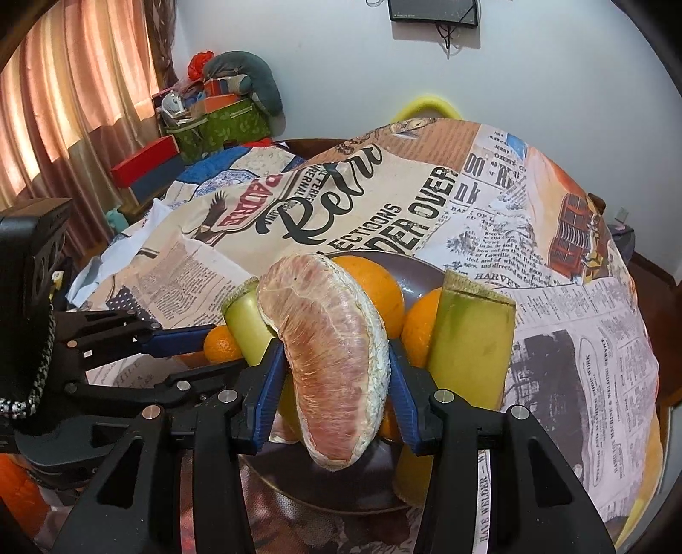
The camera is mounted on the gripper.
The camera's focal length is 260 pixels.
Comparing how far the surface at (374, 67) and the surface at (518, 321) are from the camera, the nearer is the surface at (518, 321).
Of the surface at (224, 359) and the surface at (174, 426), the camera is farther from the surface at (224, 359).
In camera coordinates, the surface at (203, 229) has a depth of thirty-one centimetres.
